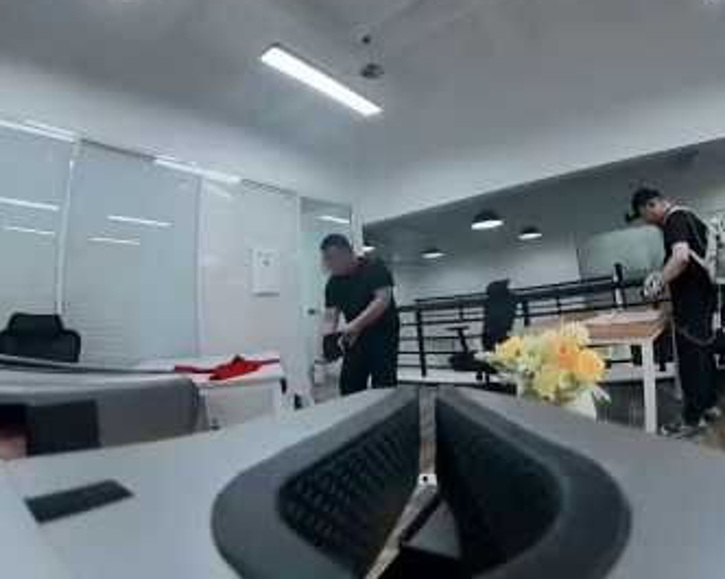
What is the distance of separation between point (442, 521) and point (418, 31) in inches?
147.30

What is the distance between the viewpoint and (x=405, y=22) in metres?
2.608

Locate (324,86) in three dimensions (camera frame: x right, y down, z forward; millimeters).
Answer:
(-360, -1606, 2378)

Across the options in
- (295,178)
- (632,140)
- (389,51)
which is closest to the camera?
(632,140)

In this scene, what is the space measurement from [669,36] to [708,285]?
273.6cm

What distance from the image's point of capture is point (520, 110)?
118.17 inches

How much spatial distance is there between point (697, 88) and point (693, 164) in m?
3.333

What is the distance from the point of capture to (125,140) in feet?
8.006

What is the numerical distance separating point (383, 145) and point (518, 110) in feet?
6.253

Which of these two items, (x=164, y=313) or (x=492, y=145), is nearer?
(x=164, y=313)

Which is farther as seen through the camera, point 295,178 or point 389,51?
point 295,178

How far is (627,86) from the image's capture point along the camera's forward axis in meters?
2.220

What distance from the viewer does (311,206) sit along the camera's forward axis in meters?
3.934

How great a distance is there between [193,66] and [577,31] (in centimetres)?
414.7

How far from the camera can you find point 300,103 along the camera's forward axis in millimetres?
3597

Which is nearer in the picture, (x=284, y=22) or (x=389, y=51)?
(x=284, y=22)

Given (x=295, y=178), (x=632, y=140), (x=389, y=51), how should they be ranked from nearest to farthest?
1. (x=632, y=140)
2. (x=389, y=51)
3. (x=295, y=178)

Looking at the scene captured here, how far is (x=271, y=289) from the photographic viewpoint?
3418 millimetres

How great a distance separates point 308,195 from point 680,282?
368.5cm

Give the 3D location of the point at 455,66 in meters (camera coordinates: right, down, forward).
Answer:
(1.020, -2.602, 3.225)

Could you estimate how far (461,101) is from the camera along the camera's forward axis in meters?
3.468

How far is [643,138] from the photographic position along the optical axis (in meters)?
2.206

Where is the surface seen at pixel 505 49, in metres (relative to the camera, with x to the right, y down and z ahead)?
(1.542, -2.694, 2.883)
